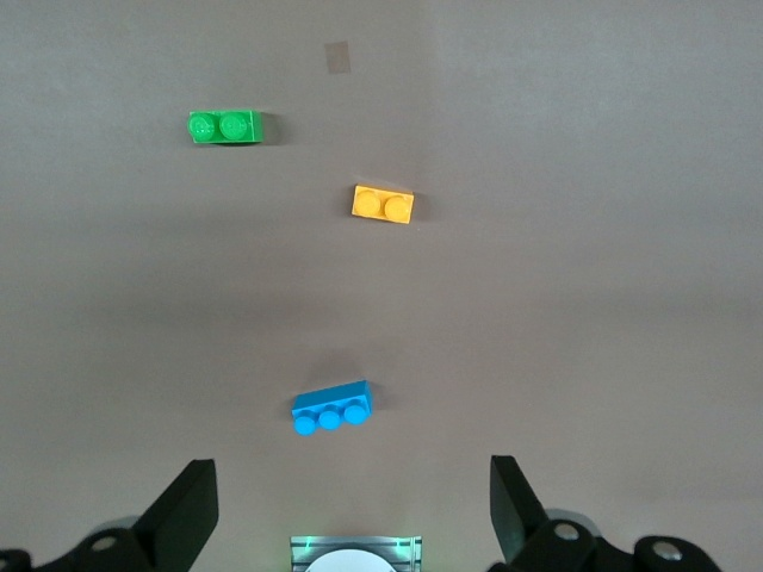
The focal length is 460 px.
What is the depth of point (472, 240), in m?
0.543
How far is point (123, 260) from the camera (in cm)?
54.7
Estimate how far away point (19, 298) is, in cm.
56.1
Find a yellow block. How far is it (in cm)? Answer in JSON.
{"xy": [374, 203], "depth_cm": 48.6}
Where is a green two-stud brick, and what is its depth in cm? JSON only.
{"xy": [218, 125], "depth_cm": 45.7}
